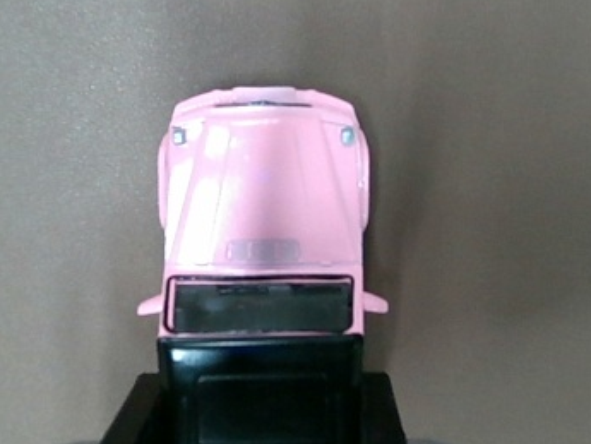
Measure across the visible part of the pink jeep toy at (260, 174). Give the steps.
Actual span ≈ 5.7 cm
Edge pixels: (259, 87), (263, 333)
Apparent span = √((263 - 259)² + (333 - 87)²) = 246 px
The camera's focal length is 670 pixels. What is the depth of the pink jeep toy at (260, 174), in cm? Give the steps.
Distance from the camera = focal length · actual span / apparent span = 670 · 5.7 / 246 = 15.5 cm
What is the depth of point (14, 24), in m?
0.17
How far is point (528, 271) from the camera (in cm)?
19.0
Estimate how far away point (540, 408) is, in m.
0.20
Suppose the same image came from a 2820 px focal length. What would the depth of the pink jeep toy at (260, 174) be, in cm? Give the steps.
Distance from the camera = focal length · actual span / apparent span = 2820 · 5.7 / 246 = 65.3 cm
